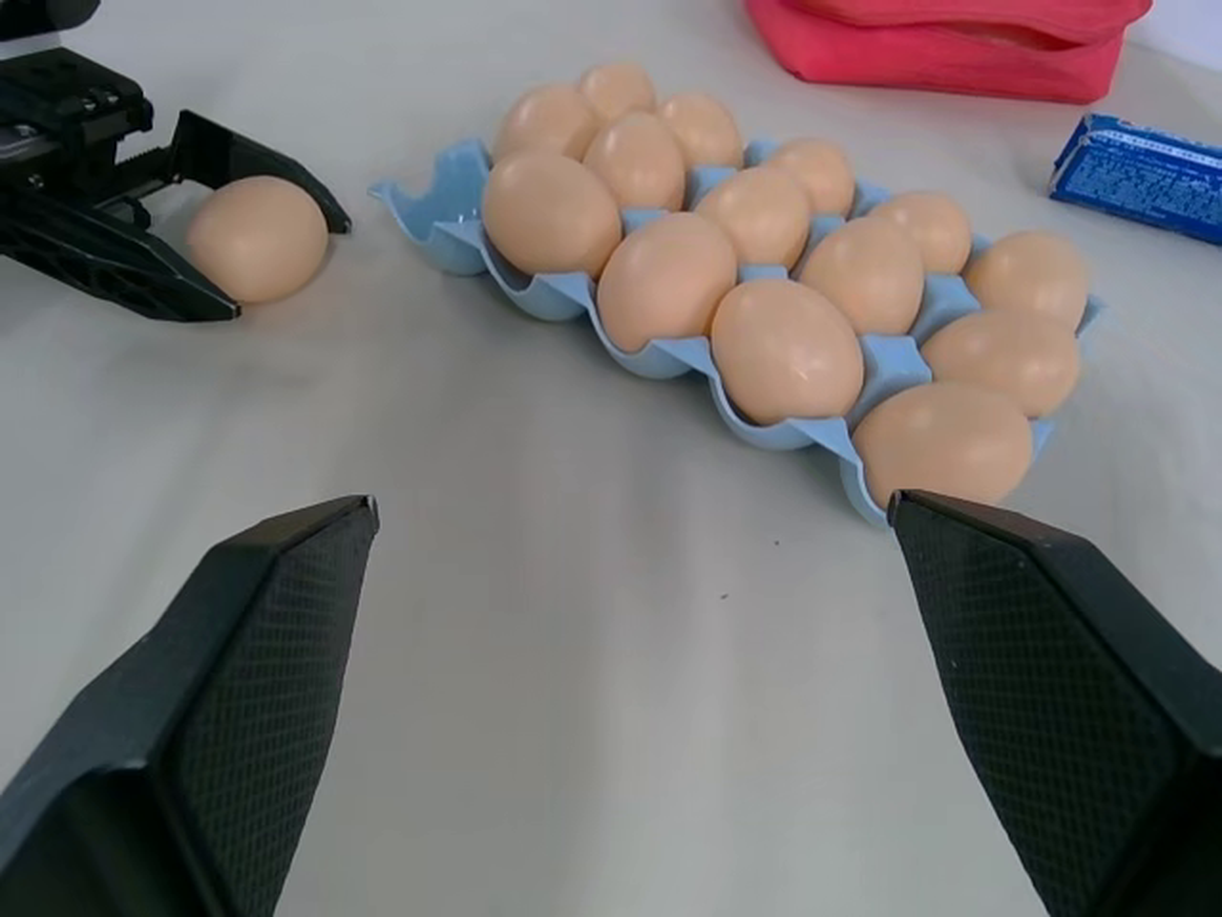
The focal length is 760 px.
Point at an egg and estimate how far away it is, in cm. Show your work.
Location: (787, 352)
Endpoints: (715, 358), (855, 340)
Apparent span = √((855 - 715)² + (358 - 340)²) = 141 px
Actual span ≈ 4.2 cm
Depth = focal length · actual span / apparent span = 760 · 4.2 / 141 = 22.6 cm
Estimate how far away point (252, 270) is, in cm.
25.2
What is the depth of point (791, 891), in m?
0.159
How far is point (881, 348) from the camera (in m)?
0.238
